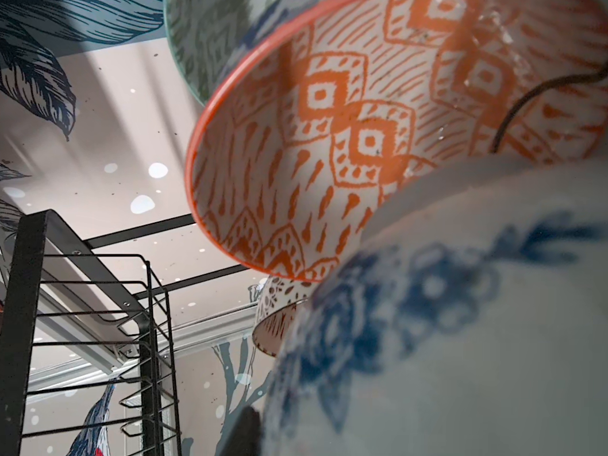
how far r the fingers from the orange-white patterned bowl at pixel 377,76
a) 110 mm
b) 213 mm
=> a) 110 mm
